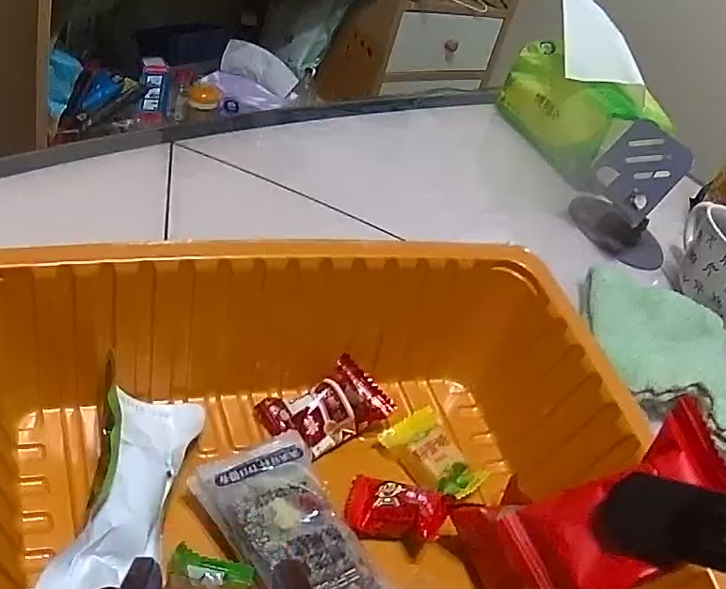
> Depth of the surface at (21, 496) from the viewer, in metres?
0.235 m
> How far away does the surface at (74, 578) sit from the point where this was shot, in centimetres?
19.1 cm
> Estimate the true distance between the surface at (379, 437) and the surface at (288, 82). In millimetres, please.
899 mm
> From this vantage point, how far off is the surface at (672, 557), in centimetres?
15.3 cm
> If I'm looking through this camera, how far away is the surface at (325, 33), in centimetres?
118.2 cm
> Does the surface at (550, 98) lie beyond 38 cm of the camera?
Yes
